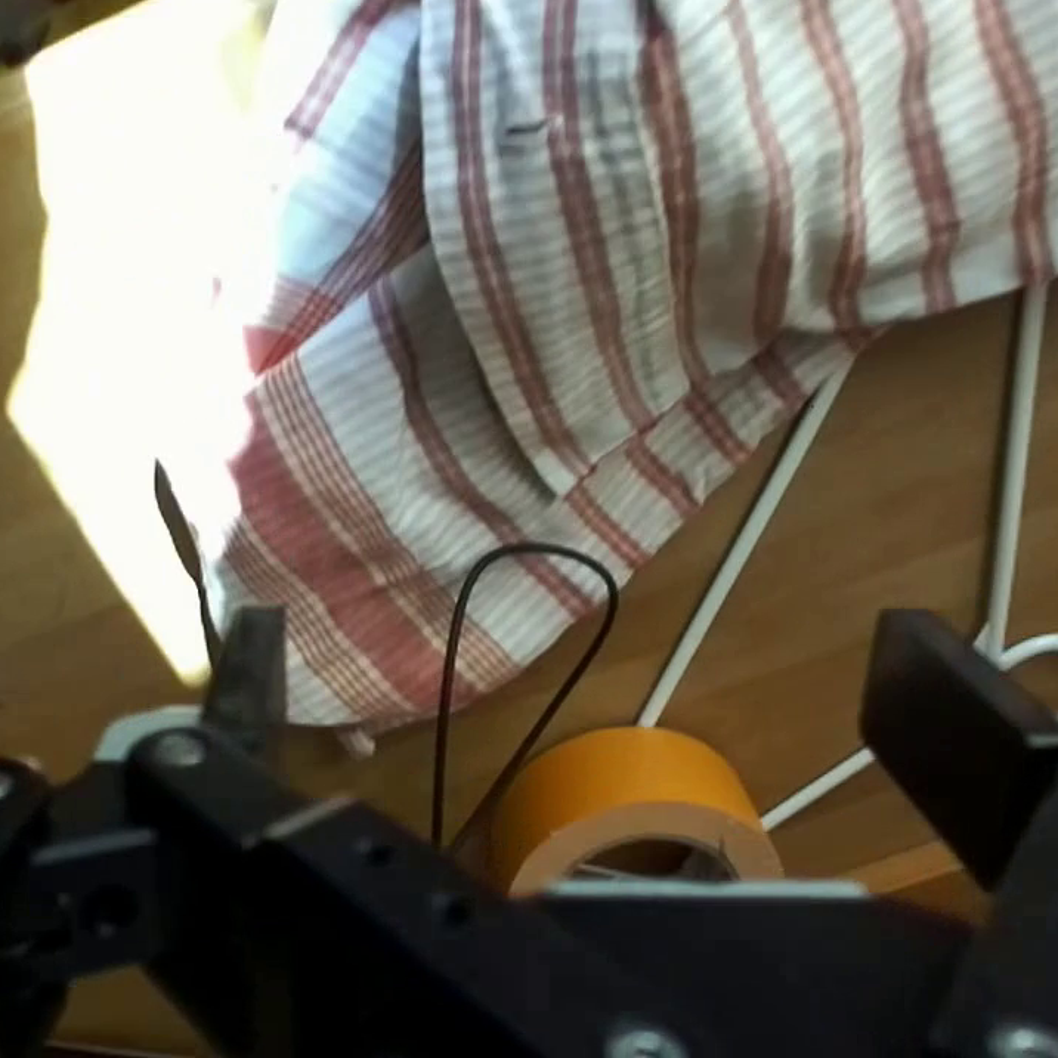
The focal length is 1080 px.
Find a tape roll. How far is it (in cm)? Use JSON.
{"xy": [633, 786], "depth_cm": 43.6}
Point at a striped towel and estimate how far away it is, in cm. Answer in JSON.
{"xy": [627, 195], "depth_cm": 27.8}
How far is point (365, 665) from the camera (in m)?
0.421
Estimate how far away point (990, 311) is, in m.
0.393
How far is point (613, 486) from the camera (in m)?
0.401
